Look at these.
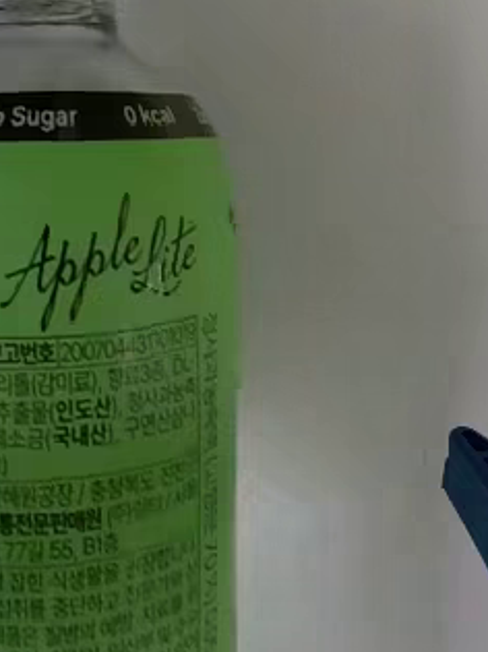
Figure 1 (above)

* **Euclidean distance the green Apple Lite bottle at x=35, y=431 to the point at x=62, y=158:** 0.035 metres.
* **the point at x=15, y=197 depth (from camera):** 0.098 metres.
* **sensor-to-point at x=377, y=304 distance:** 0.172 metres.
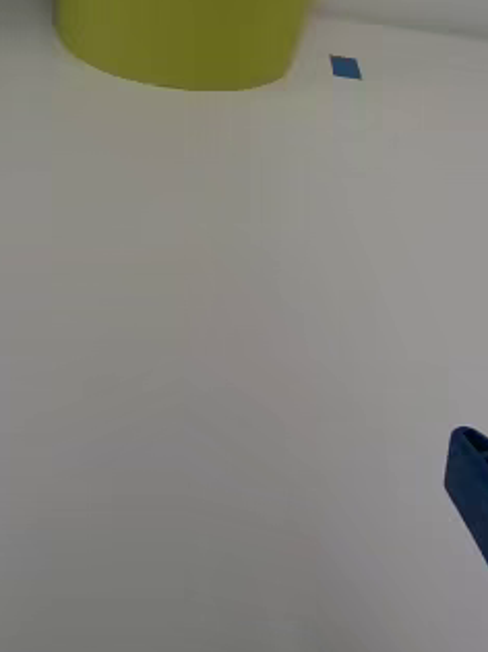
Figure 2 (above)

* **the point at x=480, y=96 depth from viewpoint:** 0.540 metres.
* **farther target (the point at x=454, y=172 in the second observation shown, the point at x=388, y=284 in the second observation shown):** The point at x=454, y=172 in the second observation shown.
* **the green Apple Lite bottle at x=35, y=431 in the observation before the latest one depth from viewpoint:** 0.105 metres.
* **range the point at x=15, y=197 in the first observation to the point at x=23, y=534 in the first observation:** 0.044 metres.
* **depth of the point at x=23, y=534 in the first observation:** 0.107 metres.
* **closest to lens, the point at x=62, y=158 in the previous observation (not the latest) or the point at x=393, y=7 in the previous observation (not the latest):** The point at x=62, y=158 in the previous observation (not the latest).
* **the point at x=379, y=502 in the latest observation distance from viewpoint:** 0.258 metres.
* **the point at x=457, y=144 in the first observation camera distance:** 0.165 metres.
